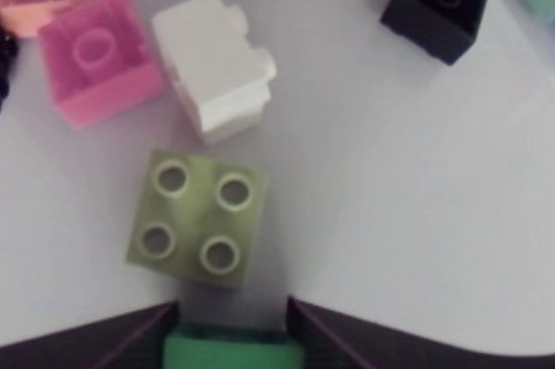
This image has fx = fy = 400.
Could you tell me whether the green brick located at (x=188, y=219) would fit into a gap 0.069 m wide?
yes

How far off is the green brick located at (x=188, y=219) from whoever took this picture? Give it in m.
The camera is separated from the green brick located at (x=188, y=219) by 0.100 m.

